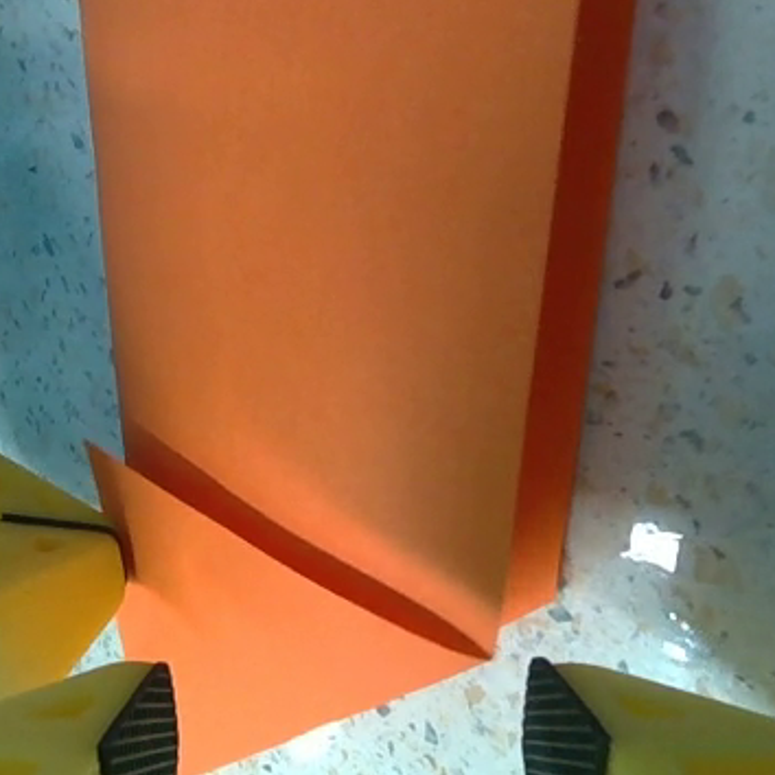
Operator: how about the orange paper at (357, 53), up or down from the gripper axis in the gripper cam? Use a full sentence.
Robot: Seen from the hand camera, aiming at the orange paper calls for a shift up.
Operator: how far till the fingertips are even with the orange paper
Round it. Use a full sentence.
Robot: Projected onto the approach axis, the distance from the fingertips to the orange paper comes to 5 cm.
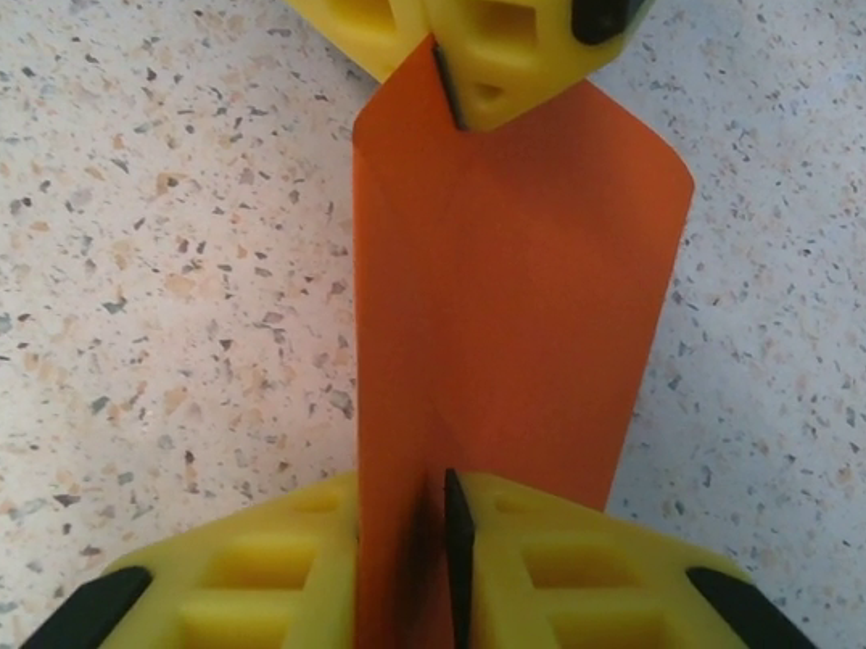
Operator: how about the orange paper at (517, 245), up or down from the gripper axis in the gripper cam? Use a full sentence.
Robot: Seen from the hand camera, aiming at the orange paper calls for a shift up.
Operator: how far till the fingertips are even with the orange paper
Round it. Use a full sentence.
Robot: Projected onto the approach axis, the distance from the fingertips to the orange paper comes to 5 cm.
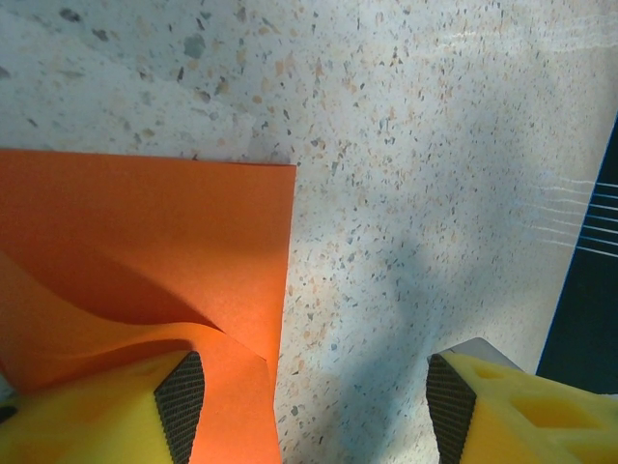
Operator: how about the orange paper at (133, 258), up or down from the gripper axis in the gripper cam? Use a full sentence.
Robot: Seen from the hand camera, aiming at the orange paper calls for a shift up.
